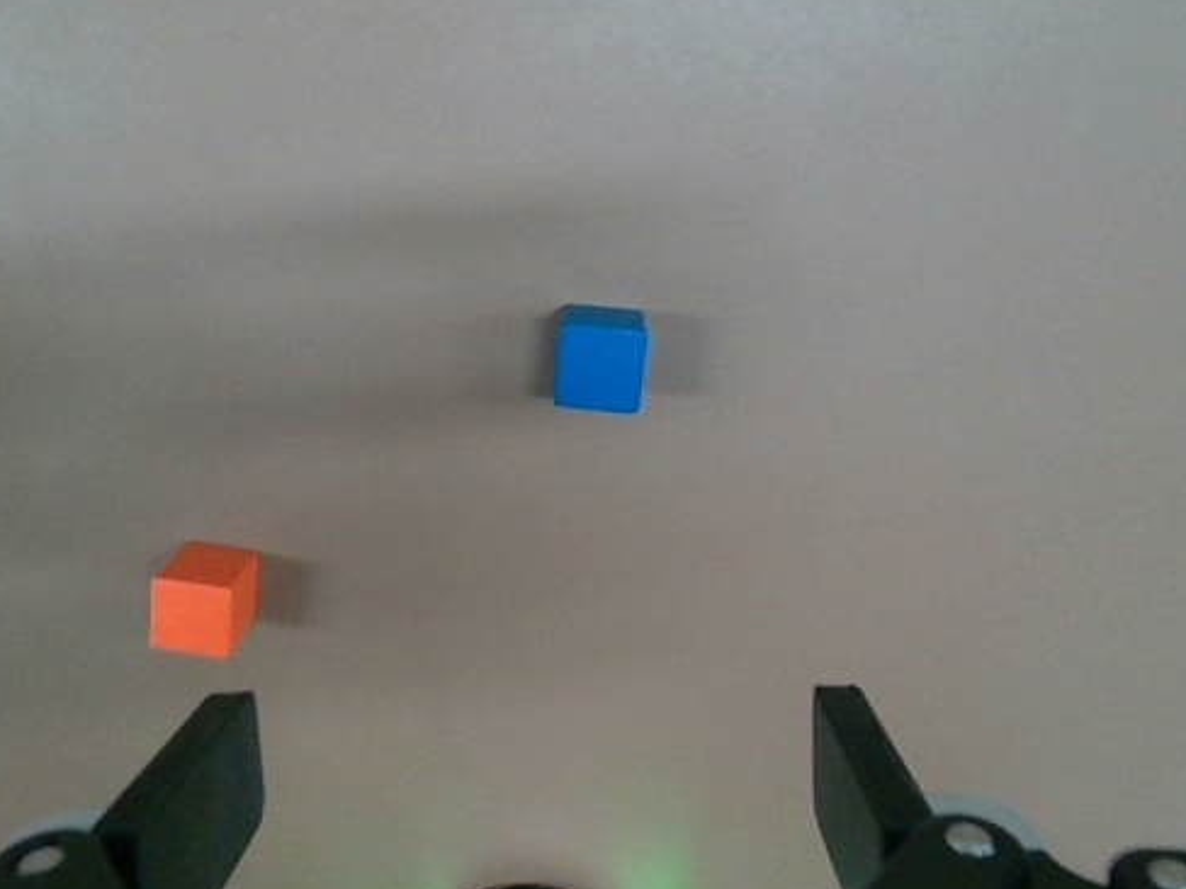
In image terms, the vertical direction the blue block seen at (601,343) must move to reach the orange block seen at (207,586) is down.
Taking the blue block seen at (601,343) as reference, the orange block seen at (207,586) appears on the left side in the photo.
